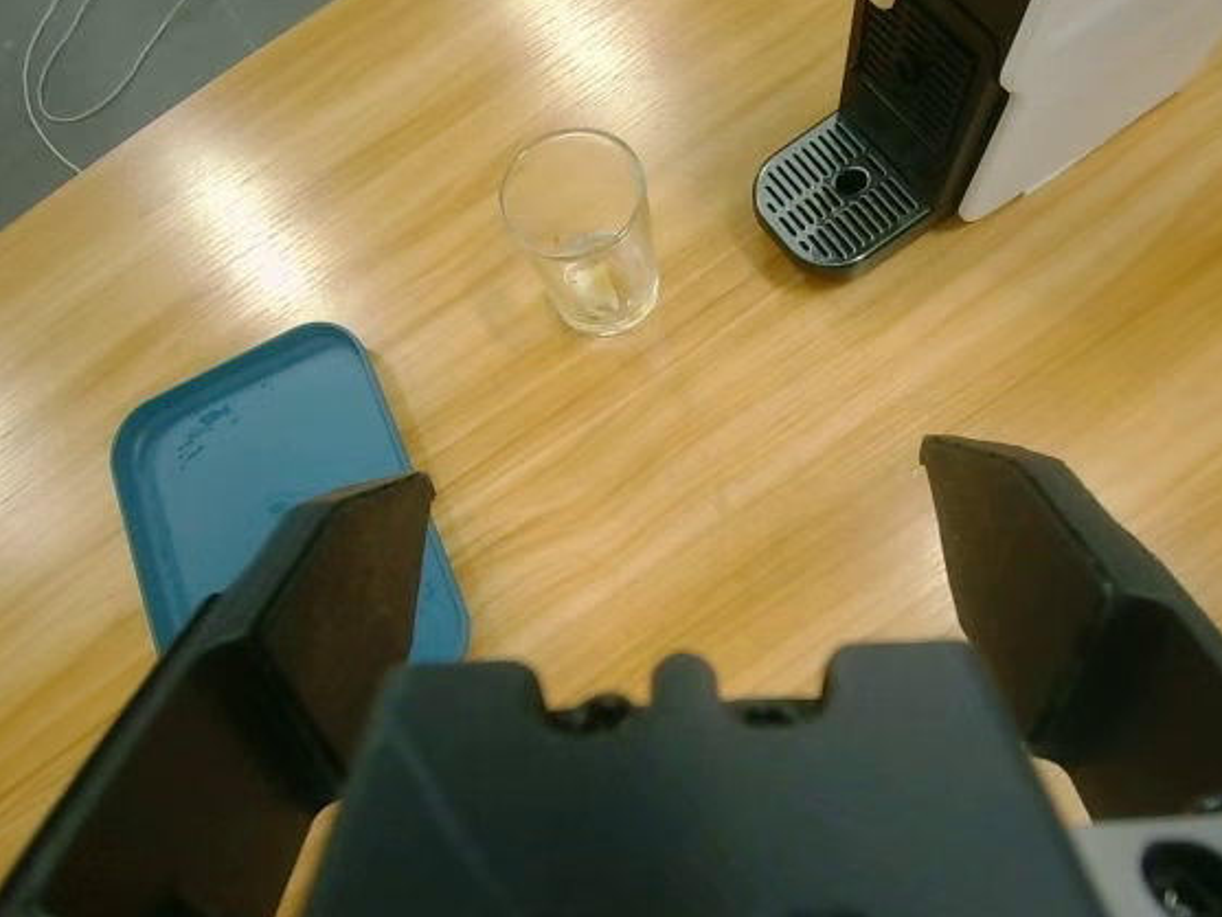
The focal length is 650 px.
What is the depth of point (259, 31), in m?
1.441
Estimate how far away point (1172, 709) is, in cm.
7.2
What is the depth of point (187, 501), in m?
0.391
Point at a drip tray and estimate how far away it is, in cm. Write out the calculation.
Position in the image: (832, 202)
Endpoints: (783, 149), (880, 251)
Apparent size = √((880 - 783)² + (251 - 149)²) = 141 px
Physical size ≈ 8.3 cm
Distance = focal length · physical size / apparent size = 650 · 8.3 / 141 = 38.3 cm
